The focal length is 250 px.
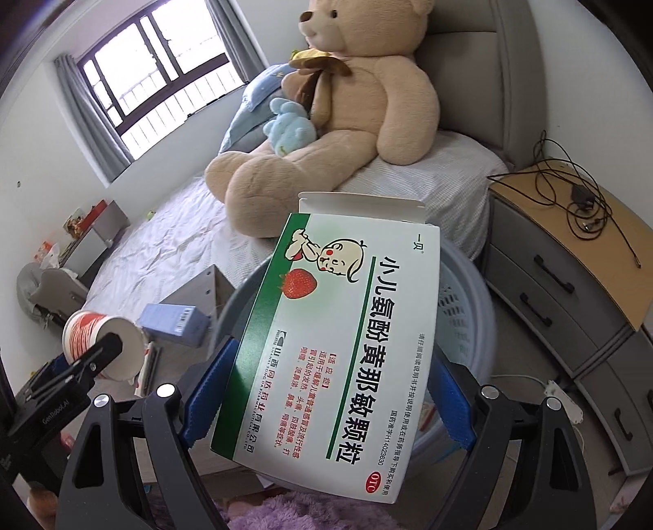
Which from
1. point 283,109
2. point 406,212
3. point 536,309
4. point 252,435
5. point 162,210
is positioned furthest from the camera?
point 162,210

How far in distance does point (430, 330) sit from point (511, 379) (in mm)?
751

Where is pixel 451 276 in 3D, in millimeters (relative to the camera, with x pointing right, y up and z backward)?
(109, 2, -204)

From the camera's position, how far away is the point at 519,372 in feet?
1.835

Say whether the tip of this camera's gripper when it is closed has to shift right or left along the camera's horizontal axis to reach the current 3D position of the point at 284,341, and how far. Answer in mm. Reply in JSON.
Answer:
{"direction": "left", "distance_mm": 19}

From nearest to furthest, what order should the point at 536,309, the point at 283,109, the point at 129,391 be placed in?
the point at 129,391 < the point at 536,309 < the point at 283,109

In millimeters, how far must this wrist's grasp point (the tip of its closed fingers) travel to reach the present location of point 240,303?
178

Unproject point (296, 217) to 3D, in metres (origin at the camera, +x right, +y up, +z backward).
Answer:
(-0.016, 0.032, -0.129)

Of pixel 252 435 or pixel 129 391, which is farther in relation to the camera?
pixel 129 391

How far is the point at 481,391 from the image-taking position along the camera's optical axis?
0.067 metres

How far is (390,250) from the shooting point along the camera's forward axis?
0.111 meters

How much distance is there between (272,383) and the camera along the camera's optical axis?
0.298 feet

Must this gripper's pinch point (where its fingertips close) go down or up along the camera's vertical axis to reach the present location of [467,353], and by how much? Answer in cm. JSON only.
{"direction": "down", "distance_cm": 2.5}

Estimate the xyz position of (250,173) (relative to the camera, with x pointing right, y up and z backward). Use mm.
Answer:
(-136, 185, -401)

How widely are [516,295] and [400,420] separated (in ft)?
2.336

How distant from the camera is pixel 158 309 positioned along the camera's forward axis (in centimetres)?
31.2

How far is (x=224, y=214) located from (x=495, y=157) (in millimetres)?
853

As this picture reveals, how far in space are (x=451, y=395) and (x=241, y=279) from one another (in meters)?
0.493

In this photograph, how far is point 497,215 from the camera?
1.664ft

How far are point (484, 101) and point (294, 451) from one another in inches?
31.55

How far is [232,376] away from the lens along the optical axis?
9.4cm

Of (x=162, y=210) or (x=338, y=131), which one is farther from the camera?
(x=162, y=210)

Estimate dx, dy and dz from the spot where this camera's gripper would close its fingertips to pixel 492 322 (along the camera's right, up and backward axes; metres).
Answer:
(0.112, 0.006, -0.015)

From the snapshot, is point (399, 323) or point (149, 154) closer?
point (399, 323)

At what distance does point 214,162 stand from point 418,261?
2.450 ft

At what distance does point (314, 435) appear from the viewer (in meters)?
0.079

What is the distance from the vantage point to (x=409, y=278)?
10.3 centimetres
